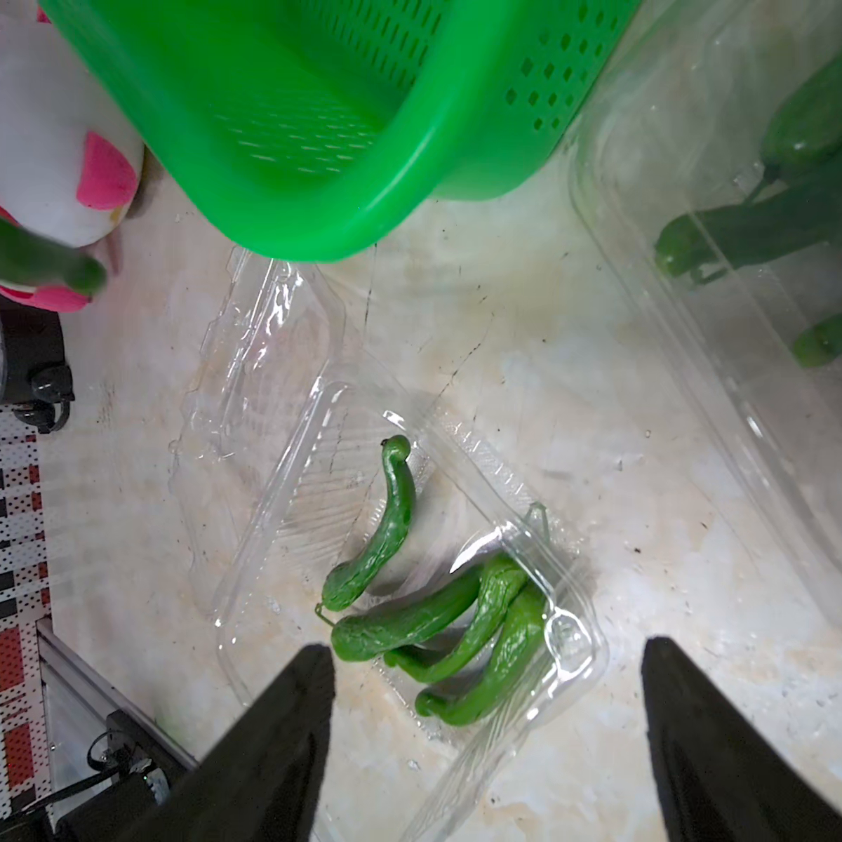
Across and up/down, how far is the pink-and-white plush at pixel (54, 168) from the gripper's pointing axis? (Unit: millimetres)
left: 257 mm and up: 85 mm
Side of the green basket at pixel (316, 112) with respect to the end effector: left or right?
left
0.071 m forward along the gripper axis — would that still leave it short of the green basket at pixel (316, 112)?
yes
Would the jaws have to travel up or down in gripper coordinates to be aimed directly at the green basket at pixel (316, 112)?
up
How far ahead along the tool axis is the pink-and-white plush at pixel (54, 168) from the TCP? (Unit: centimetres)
about 24.8 cm
